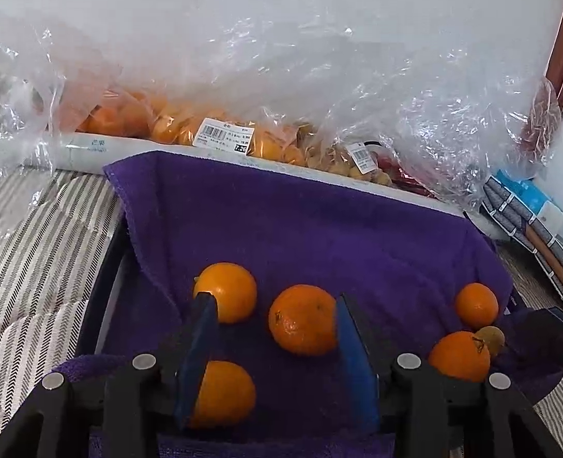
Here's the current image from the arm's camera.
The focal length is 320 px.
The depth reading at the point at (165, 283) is 6.5 inches.
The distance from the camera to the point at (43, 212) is 7.6 inches.
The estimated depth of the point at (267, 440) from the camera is 5.0 inches.
